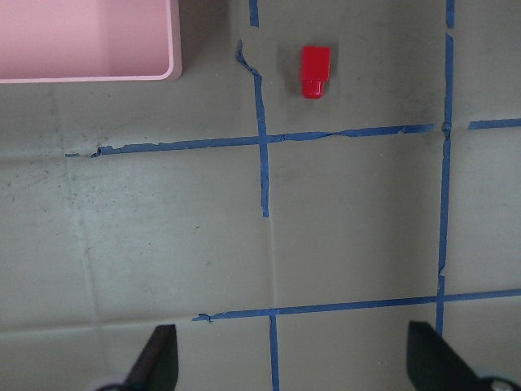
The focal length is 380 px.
L/R offset from the gripper to the red block = 0.05 metres to the right
fingertip advance needed to reach the red block = 0.29 metres
